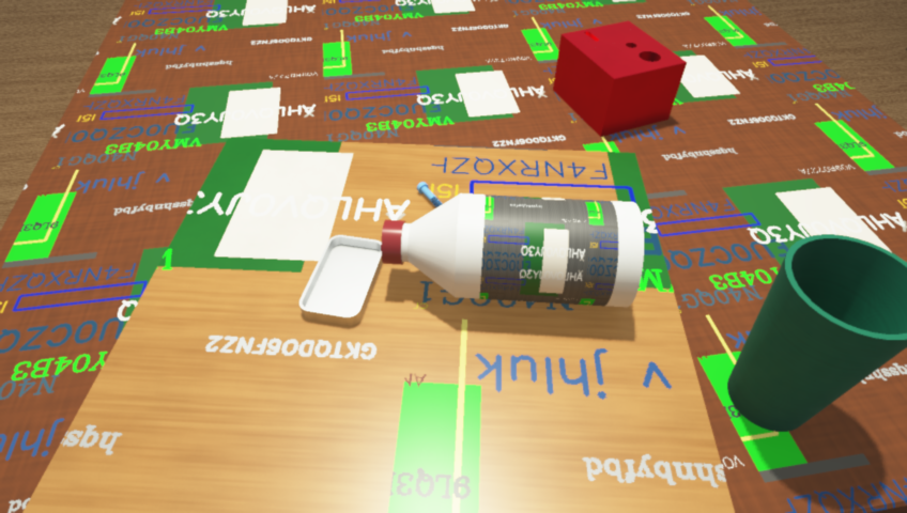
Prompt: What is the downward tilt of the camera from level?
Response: ~47 degrees

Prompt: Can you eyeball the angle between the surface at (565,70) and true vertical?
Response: ~0 degrees

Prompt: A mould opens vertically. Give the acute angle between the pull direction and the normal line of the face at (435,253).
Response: ~64 degrees

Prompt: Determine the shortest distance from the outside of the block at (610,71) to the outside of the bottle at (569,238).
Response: ~15.1 cm

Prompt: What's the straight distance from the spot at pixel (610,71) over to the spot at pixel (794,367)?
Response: ~30.5 cm

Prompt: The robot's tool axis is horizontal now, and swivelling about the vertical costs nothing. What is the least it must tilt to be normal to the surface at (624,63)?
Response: ~90 degrees

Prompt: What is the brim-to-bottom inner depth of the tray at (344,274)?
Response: ~0.8 cm

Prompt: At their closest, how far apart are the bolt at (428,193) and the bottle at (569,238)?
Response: ~3.5 cm

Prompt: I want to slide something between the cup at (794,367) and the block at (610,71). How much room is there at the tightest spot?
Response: ~24.6 cm

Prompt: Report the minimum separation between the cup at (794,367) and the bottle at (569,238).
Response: ~6.5 cm

